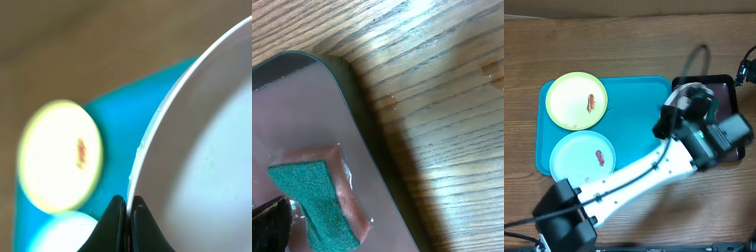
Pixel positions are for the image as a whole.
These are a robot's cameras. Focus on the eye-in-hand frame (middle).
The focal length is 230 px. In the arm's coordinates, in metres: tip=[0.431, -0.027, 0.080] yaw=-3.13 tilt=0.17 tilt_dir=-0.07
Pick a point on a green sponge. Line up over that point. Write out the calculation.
Green sponge: pixel (314, 199)
Spot straight below the gripper: (419, 127)
Gap right in the picture ≈ -0.079 m
Gap up in the picture ≈ -0.058 m
Picture right, in the arm's axes = (cos(yaw), sin(yaw)) = (cos(-3.13), sin(-3.13)) = (-1.000, -0.012)
Picture up, in the arm's axes = (-sin(yaw), cos(yaw)) = (0.012, -1.000)
Move = gap right × picture right + gap up × picture up = -0.079 × (-1.000, -0.012) + (-0.058) × (0.012, -1.000) = (0.078, 0.059) m
New position = tip + move = (0.431, -0.027) + (0.078, 0.059) = (0.509, 0.032) m
Distance to move = √(0.078² + 0.059²) = 0.098 m
Lined up already (within 0.02 m)? 0.098 ≥ 0.02, so no
